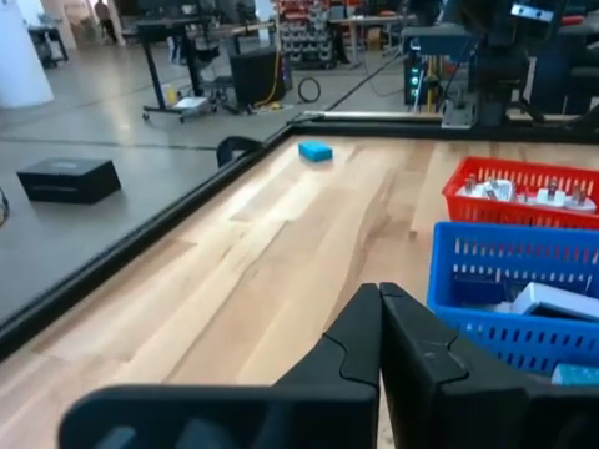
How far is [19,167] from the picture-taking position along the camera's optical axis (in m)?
3.417

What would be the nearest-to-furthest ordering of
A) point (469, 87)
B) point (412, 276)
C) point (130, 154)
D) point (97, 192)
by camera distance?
point (412, 276)
point (469, 87)
point (97, 192)
point (130, 154)

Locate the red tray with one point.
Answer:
(534, 192)

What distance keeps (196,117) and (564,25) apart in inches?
150.03

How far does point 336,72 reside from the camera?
4.990 metres

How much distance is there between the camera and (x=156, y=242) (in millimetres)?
471

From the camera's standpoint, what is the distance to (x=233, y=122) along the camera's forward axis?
3.916m

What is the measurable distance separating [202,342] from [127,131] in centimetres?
414.6

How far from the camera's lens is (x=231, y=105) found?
4170 mm

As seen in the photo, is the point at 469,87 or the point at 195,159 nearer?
the point at 469,87

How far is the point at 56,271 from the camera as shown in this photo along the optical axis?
2023 mm

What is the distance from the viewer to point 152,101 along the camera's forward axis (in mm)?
4926

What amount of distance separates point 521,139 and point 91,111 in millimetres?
5182

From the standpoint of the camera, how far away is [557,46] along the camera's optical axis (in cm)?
81.7

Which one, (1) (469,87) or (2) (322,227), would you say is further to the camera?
(1) (469,87)

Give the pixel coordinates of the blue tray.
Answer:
(563,281)

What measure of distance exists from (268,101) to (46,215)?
2.268 meters

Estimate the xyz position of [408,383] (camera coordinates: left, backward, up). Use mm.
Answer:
(-20, -72, -29)

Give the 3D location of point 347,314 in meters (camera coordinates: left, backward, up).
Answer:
(-0.010, -0.083, -0.019)
